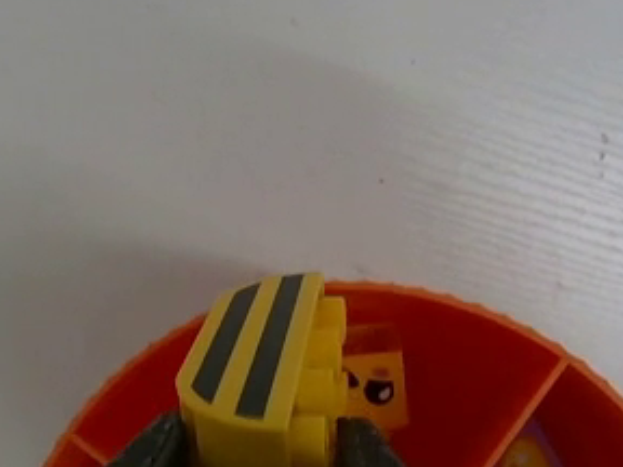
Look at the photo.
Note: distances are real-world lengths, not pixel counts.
**If I drew a straight line from the spot at pixel (334, 165) to the spot at pixel (407, 59), how long would it be? Answer in a sentence.**
The real-world distance between the spot at pixel (334, 165) and the spot at pixel (407, 59) is approximately 0.038 m.

**I'm trying to tell which is farther from the camera, the spot at pixel (171, 143) or the spot at pixel (180, 459). Answer in a sentence.**
Given the spot at pixel (171, 143) and the spot at pixel (180, 459), the farther one from the lens is the spot at pixel (171, 143).

**Can you tell how far the spot at pixel (334, 165) is from the camera? Answer in a sentence.**
The spot at pixel (334, 165) lies at roughly 0.260 m from the camera.

**What's the z-distance of the spot at pixel (392, 52) from the camera? Answer in a sentence.**
The spot at pixel (392, 52) has a depth from the camera of 0.260 m.

**From the viewpoint of this shot, is the spot at pixel (600, 279) under 0.43 m away? Yes or no?**
Yes.

**Looking at this photo, what's the depth of the spot at pixel (113, 364)? Answer in a sentence.**
Looking through the camera, the spot at pixel (113, 364) is about 0.258 m away.

**Checking: how far is the spot at pixel (392, 52) from the spot at pixel (180, 459)? Answer in a sentence.**
The distance separating the spot at pixel (392, 52) and the spot at pixel (180, 459) is roughly 0.168 m.

